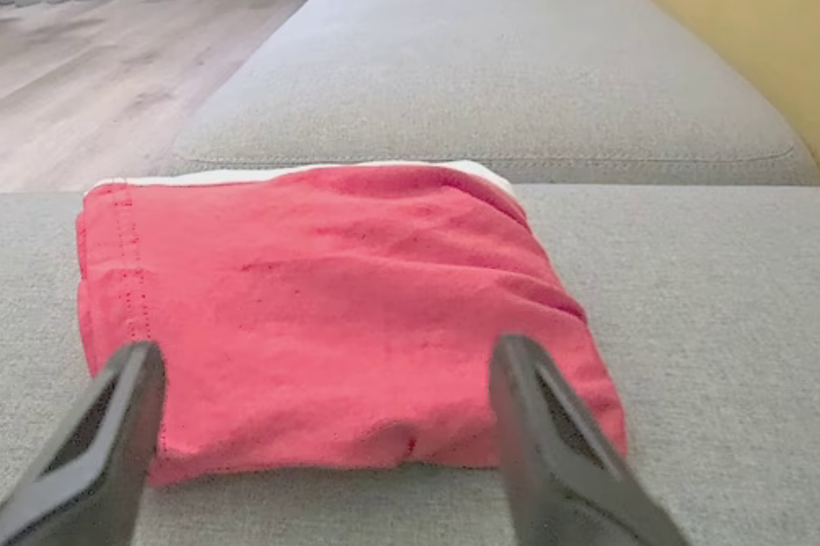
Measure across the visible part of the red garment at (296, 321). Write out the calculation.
Actual size ≈ 16.6 cm
Edge pixels: (81, 333), (581, 307)
Apparent size = √((581 − 81)² + (333 − 307)²) = 501 px
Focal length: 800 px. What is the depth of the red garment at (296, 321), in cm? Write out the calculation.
Distance = focal length × actual size / apparent size = 800 × 16.6 / 501 = 26.5 cm
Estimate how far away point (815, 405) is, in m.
0.270
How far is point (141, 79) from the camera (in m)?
2.354
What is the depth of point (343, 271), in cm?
26.2
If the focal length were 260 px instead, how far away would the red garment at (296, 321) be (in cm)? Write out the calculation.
Distance = focal length × actual size / apparent size = 260 × 16.6 / 501 = 8.6 cm
